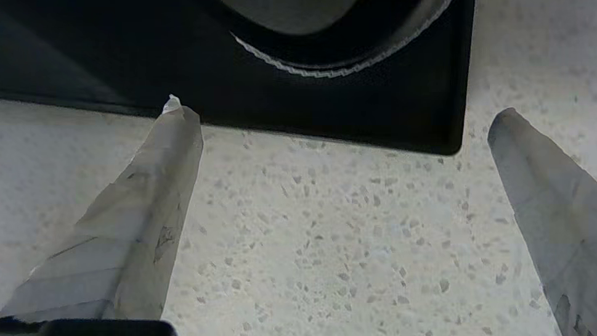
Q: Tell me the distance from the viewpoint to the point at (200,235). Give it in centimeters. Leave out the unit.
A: 16.9
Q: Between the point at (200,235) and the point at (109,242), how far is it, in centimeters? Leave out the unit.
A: 9.3
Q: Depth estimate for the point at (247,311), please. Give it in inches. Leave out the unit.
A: 6.4
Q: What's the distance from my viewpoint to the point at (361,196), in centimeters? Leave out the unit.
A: 15.7
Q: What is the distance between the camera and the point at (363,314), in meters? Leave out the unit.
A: 0.152
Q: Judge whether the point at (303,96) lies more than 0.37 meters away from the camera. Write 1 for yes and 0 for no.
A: 0
